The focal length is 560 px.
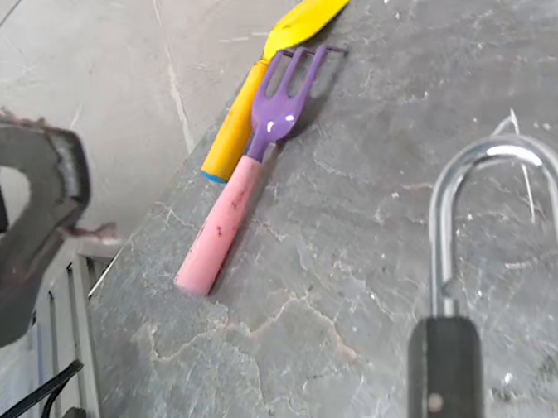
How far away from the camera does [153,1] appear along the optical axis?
62.4 cm

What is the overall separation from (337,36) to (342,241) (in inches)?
8.03

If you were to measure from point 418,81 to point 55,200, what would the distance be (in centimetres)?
27.4

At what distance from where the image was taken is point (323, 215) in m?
0.383

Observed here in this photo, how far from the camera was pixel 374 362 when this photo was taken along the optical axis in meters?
0.293

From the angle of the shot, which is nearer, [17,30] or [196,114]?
[17,30]

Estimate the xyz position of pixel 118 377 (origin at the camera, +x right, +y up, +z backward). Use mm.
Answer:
(-112, -119, -503)

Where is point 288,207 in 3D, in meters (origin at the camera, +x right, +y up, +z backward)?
(0.011, 0.002, -0.420)

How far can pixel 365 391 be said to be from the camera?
0.290m

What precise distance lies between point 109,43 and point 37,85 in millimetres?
74

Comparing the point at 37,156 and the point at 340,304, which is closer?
the point at 37,156

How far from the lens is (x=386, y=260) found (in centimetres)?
31.6

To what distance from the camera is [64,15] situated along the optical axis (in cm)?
60.8

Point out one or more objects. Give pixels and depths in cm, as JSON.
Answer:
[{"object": "black padlock", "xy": [443, 374], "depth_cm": 8.2}]

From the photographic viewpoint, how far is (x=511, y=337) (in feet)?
0.762

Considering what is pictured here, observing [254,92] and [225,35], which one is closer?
[254,92]

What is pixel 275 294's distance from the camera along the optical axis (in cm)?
38.7

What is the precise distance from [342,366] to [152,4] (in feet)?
1.477
